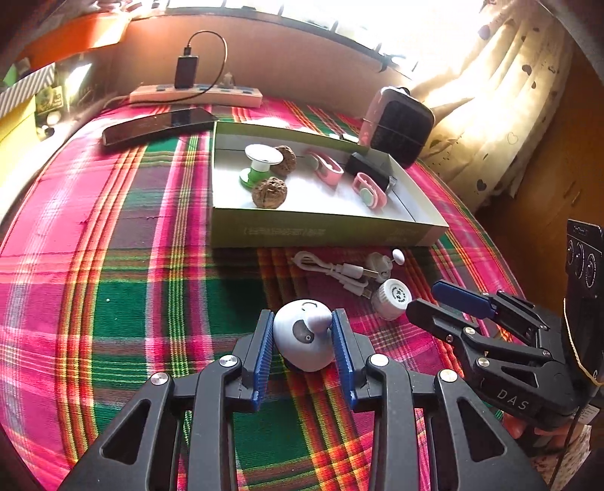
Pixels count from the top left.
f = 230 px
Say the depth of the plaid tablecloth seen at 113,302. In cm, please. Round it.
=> 10
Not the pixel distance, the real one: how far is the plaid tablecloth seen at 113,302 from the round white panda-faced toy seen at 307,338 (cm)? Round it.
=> 12
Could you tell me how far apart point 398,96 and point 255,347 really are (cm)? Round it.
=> 38
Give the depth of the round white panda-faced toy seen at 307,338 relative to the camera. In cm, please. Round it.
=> 11
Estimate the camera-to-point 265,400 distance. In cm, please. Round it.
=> 10
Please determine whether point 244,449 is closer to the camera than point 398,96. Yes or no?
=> yes
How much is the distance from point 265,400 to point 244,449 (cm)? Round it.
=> 3
